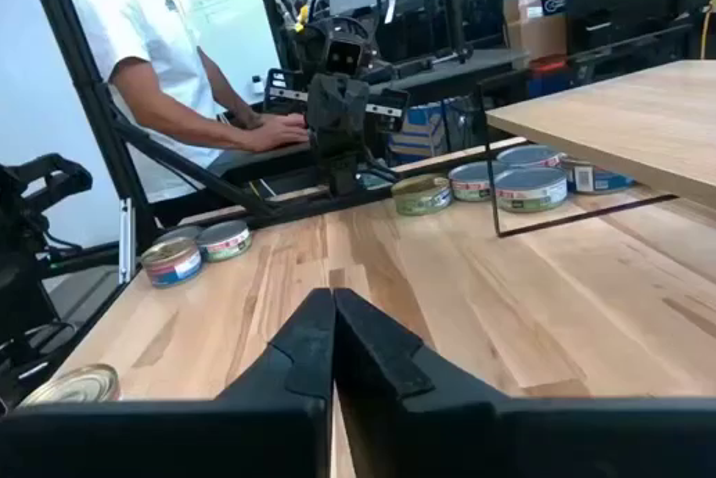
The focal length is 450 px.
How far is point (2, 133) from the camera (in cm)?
253.2
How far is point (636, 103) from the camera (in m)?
0.348
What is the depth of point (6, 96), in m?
2.499
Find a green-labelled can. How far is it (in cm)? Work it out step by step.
Pixel: (421, 193)
Edges: (395, 201), (449, 188)
Span in pixels = √((449 − 395)² + (201 − 188)²) = 56 px
Real span ≈ 7.8 cm
Distance from the camera = focal length × real span ÷ span in pixels = 450 × 7.8 ÷ 56 = 62.7 cm
